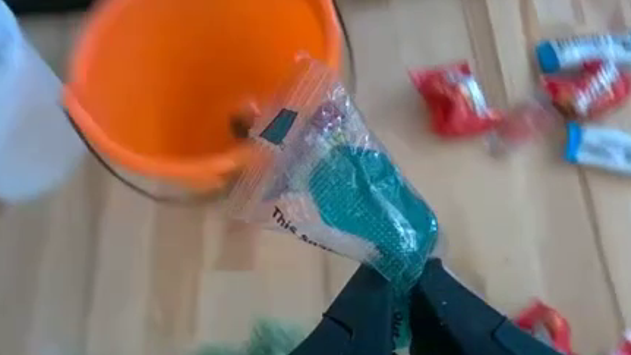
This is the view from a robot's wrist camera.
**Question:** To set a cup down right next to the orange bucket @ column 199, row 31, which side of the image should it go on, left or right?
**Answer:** left

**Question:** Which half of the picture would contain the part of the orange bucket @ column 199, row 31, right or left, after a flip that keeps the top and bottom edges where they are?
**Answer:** right

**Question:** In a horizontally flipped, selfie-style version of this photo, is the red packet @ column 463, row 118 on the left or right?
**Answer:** left

